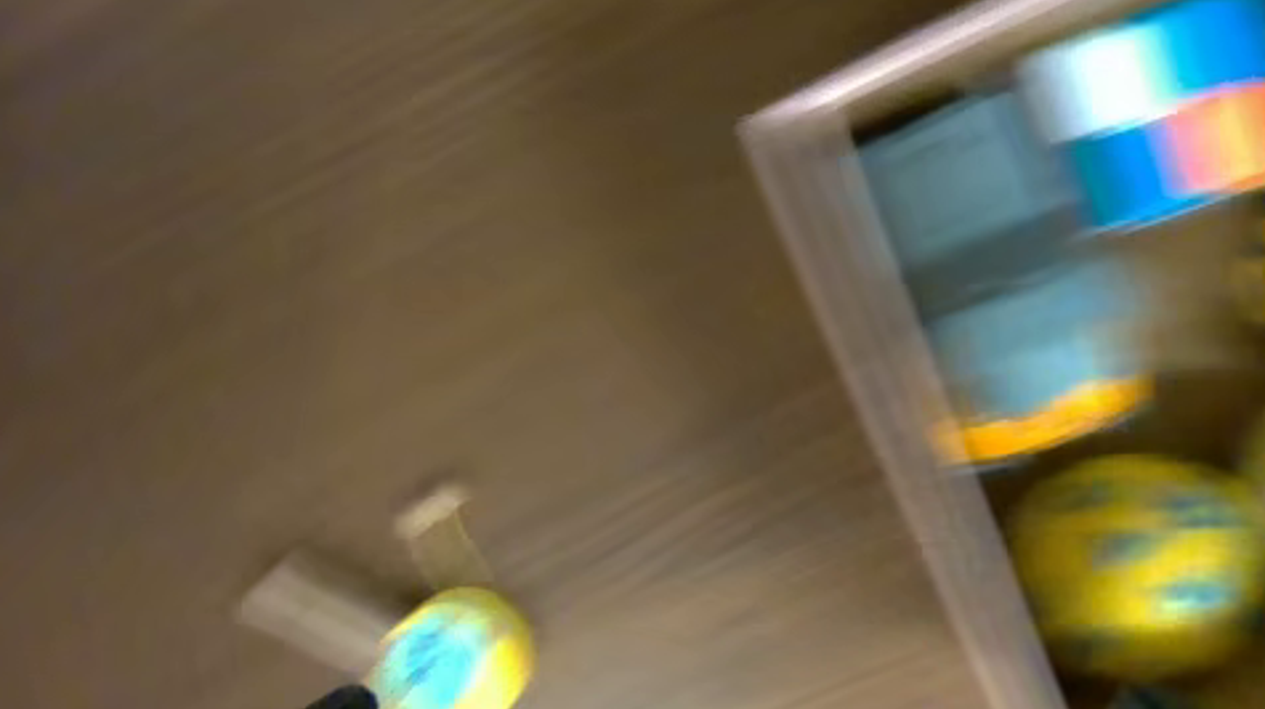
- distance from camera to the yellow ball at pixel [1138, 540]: 23 cm
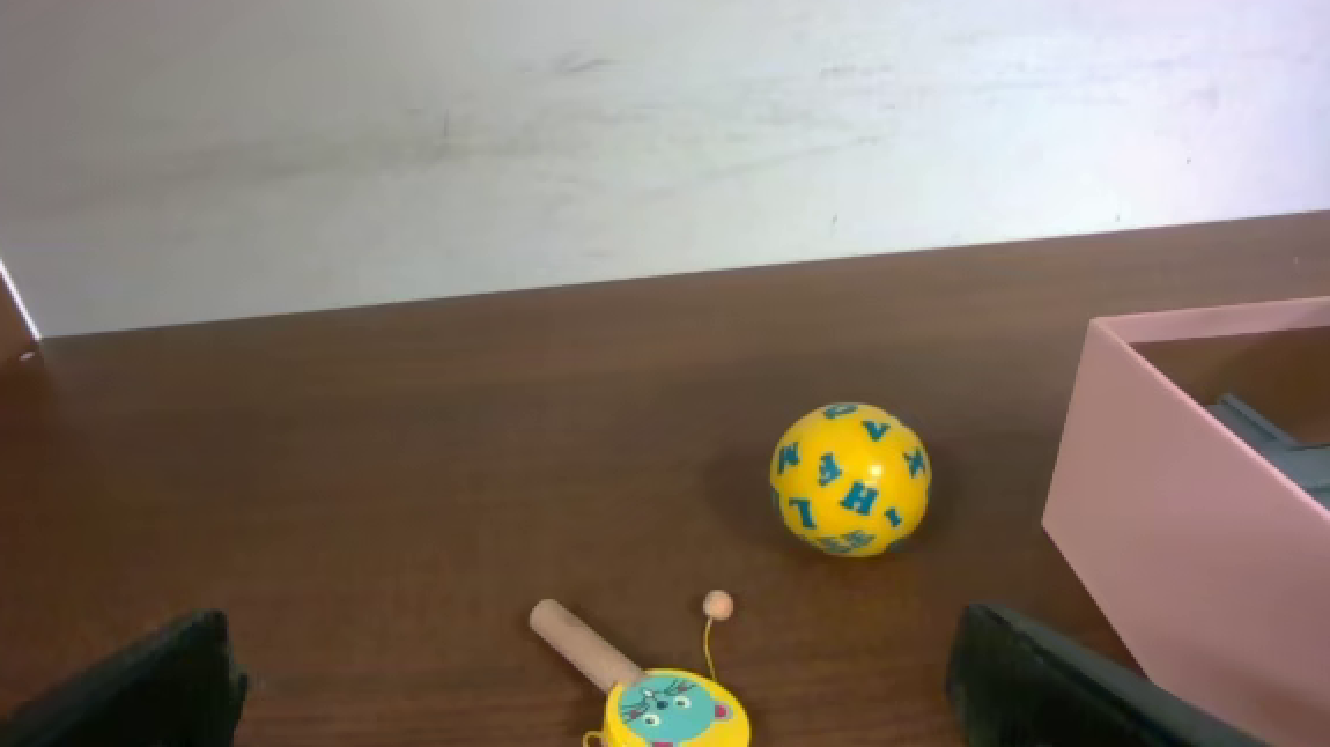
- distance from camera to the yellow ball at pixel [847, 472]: 31 cm
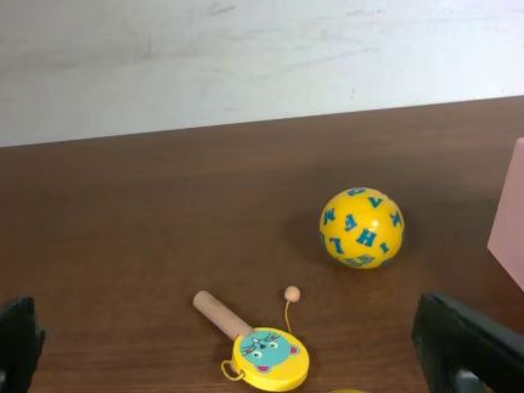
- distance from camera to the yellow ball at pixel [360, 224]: 31 cm
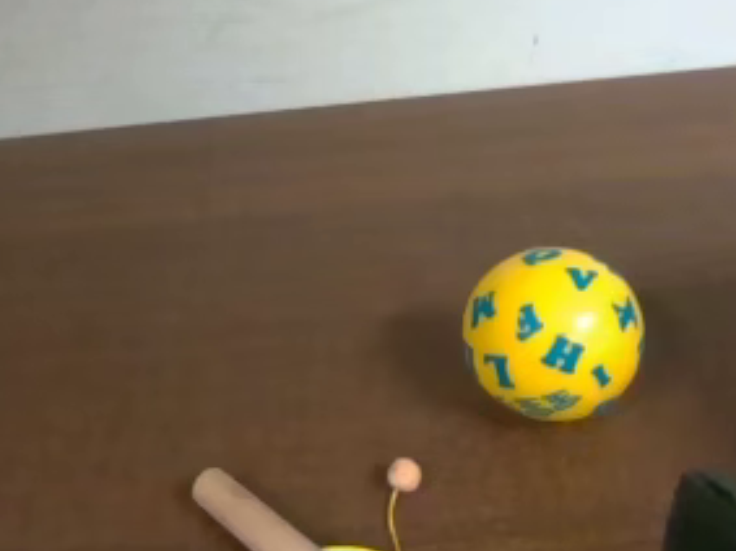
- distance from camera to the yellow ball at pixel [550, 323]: 30 cm
